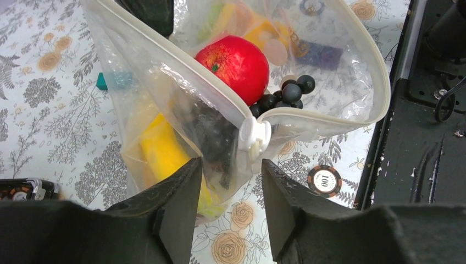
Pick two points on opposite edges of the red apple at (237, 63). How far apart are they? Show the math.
True size: about 6.8 cm
Endpoints: (214, 42), (266, 88)
Size in the image = sqrt((266 - 214)^2 + (88 - 42)^2) = 69 px
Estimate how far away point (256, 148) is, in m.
0.118
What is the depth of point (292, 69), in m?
0.351
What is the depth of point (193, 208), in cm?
12.4
